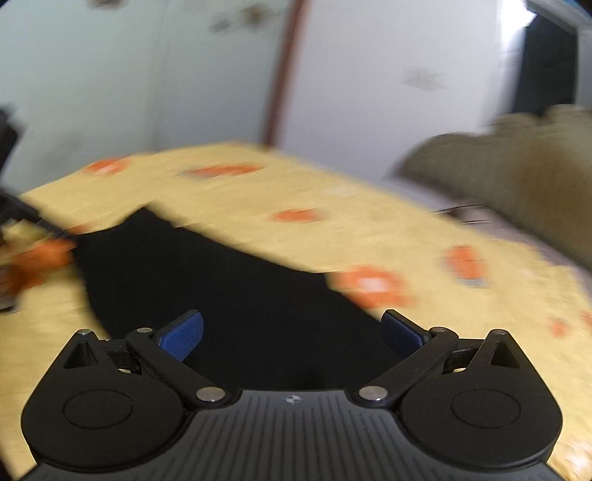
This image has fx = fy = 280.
If you stretched a string from point (323,333) straight to point (325,242), how long would it be? [centimeters]
Answer:
about 18.9 centimeters
How far off is point (357,330) from whoever took this picture? [centimeters]
Answer:
about 26.0 centimeters
What distance is point (289,450) from the camera at? [centimeters]
Answer:
about 4.0 centimeters
depth from camera for point (446,282)
[centimeters]
Answer:
about 39.0 centimeters
What's the range from the camera to point (323,333)? [centimeters]
Answer:
about 24.7 centimeters
Checking: how far is point (120,184) from my camera right now? [centimeters]
Answer:
about 42.4 centimeters
For point (413,178) and point (325,242), whose distance to the camera is larger?
Answer:
point (413,178)
Based on this photo, what's the distance between point (289,450) and point (446,282)? [centimeters]
Answer:
about 42.7 centimeters
